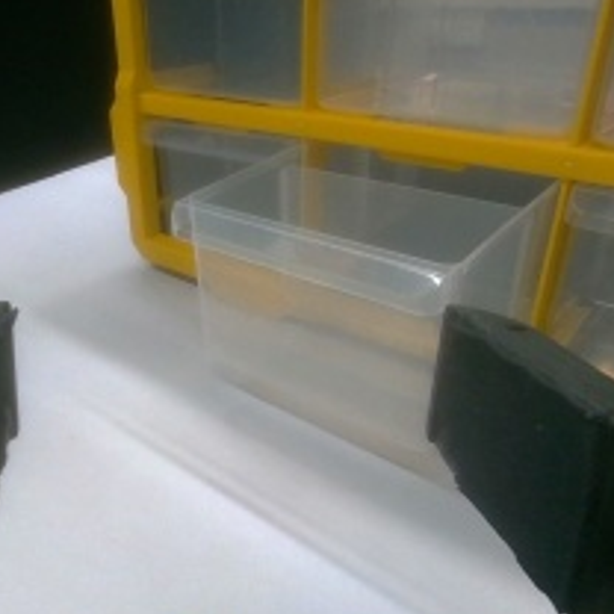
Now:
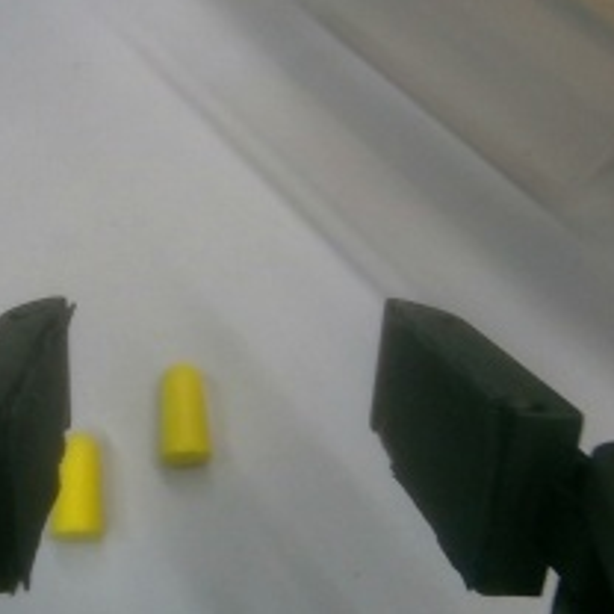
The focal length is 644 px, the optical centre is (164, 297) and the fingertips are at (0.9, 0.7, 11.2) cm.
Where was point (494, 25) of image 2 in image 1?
[357, 371]
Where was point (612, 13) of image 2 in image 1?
[418, 350]
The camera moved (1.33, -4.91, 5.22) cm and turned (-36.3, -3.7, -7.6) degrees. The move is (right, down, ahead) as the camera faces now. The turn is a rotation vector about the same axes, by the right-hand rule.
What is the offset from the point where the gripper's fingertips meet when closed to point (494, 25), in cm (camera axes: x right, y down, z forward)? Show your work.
Same point in image 1: (357, 371)
Lens distortion: small
Corrected for the turn = (357, 371) rotated by (36.3, 3.7, 7.6) degrees = (450, -38)
Parallax in y = -38 − 25 = -63 px
Pixels from centre = -38 − 297 = -335 px
Depth = (focal length × move down − pixels from centre × move ahead) / parallax = (644 × (-4.91) − (-335) × 5.22) / (-63) = (-3162.04 − (-1748.7)) / (-63) = -1413.34 / (-63) = 22.4 cm
Right of the camera ≈ 11.6 cm
Down from the camera ≈ -9.6 cm
From the fingertips = (right, down, depth) − fingertips = (11.6, -9.6, 22.4) − (0.9, 0.7, 11.2) = (10.7, -10.3, 11.2) cm
If I closed now, would that point be between the fingertips? no
